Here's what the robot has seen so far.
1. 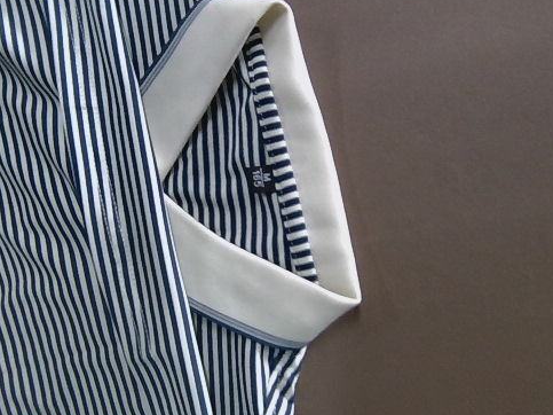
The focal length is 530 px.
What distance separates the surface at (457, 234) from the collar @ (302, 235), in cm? 7.5 centimeters
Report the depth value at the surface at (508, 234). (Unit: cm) 25.4 centimeters
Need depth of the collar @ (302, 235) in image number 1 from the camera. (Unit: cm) 26.8 centimeters
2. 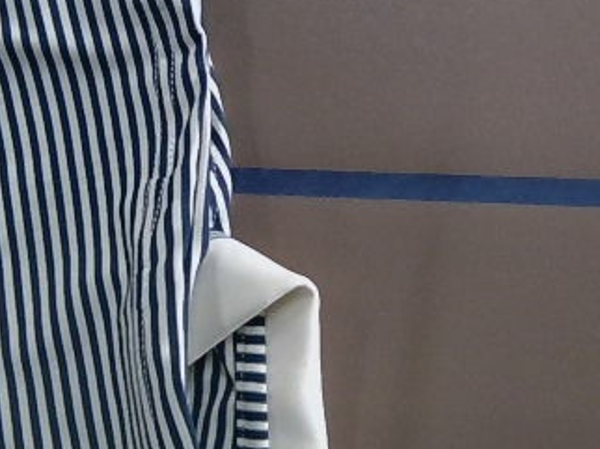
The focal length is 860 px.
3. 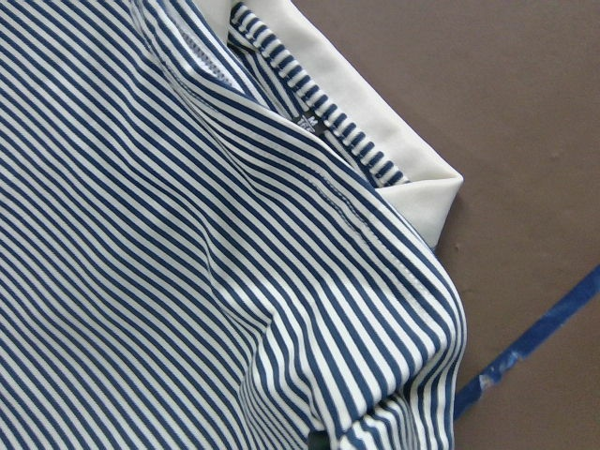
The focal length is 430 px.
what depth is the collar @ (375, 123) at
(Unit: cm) 22.1 centimeters
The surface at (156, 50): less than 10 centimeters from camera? no
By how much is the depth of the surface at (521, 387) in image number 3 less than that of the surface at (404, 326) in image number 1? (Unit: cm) 4.3 centimeters
